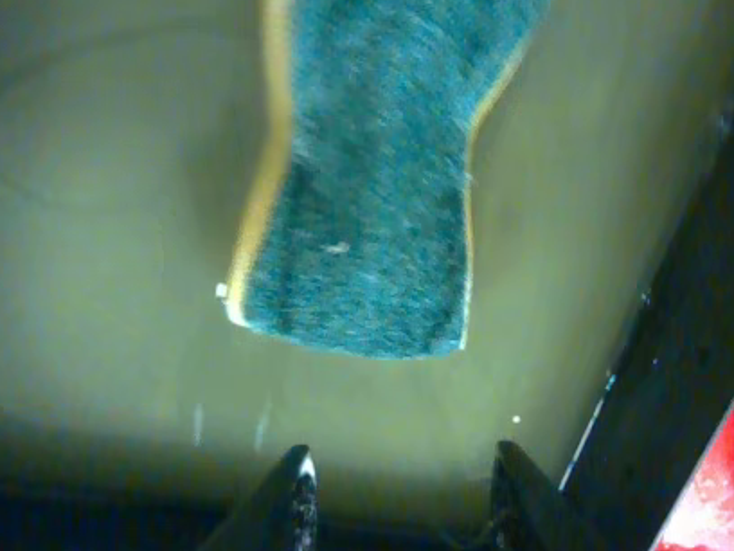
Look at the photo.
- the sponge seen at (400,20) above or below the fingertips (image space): above
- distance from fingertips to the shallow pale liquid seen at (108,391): 9.5 cm
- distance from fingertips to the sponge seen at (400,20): 7.9 cm
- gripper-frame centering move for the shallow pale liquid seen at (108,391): 7.7 cm to the left; 2.3 cm down
